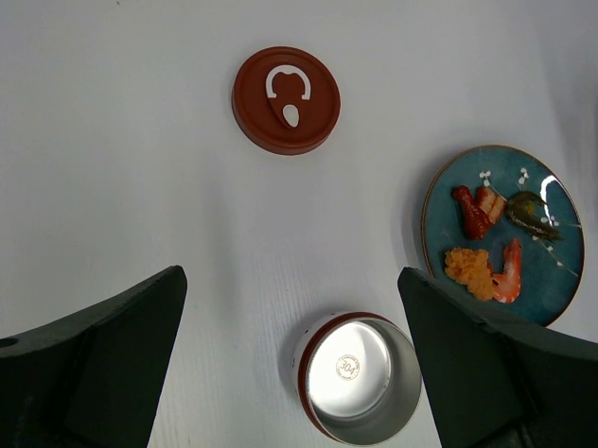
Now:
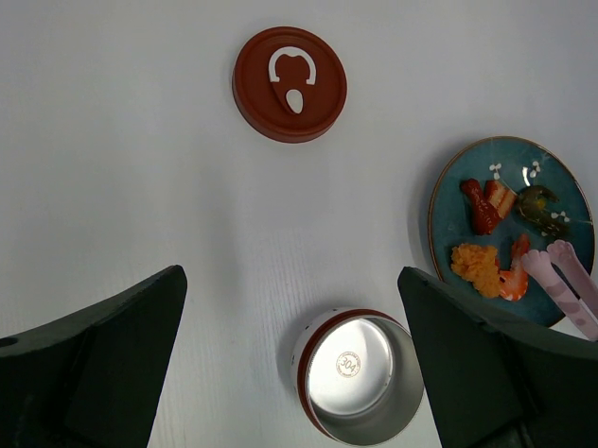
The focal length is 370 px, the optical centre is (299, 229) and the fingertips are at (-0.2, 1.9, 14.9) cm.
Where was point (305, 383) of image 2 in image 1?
[305, 385]
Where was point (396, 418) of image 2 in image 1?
[395, 419]
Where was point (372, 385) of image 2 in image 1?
[371, 387]
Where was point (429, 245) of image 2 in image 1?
[422, 250]
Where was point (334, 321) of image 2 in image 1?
[332, 324]
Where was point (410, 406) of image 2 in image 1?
[408, 408]
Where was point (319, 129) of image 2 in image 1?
[314, 142]
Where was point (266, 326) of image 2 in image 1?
[267, 331]
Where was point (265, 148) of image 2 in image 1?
[263, 160]
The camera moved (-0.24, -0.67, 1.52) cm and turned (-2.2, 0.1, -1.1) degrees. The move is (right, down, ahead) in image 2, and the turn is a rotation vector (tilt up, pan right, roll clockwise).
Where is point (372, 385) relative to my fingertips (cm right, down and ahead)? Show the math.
Match in image 1: (371, 387)
Lens distortion: small
With the camera's turn undone = (371, 387) rotated by (2.2, -0.1, 1.1) degrees = (366, 372)
Shift in y = 372 − 385 = -13 px
Pixels from centre = 372 − 229 = 143 px
Depth = (focal length × move down − pixels from centre × move ahead) ÷ shift = (370 × (-0.67) − 143 × 1.52) ÷ (-13) = (-247.9 − 217.36) ÷ (-13) = -465.26 ÷ (-13) = 35.8 cm
Right of the camera = (x − centre x) × depth ÷ focal length = (372 − 299) × 35.8 ÷ 370 = 7.1 cm
Down from the camera = (y − centre y) × depth ÷ focal length = (385 − 229) × 35.8 ÷ 370 = 15.1 cm
Offset = (right, down, depth) − fingertips = (7.1, 15.1, 35.8) − (-0.2, 1.9, 14.9) = (7.3, 13.2, 20.9) cm
Between the fingers? no
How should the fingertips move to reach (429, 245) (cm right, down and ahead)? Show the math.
Match in image 1: (422, 250)
Lens distortion: small
With the camera's turn undone = (422, 250) rotated by (2.2, -0.1, 1.1) degrees = (421, 238)
Shift in x = 421 − 429 = -8 px, too small to triangulate
Depth by eye ≈ 36.5 cm
Right of the camera = (x − centre x) × depth ÷ focal length = (429 − 299) × 36.5 ÷ 370 = 12.8 cm
Down from the camera = (y − centre y) × depth ÷ focal length = (245 − 229) × 36.5 ÷ 370 = 1.6 cm
Offset = (right, down, depth) − fingertips = (12.8, 1.6, 36.5) − (-0.2, 1.9, 14.9) = (13.0, -0.3, 21.6) cm
Between the fingers? no
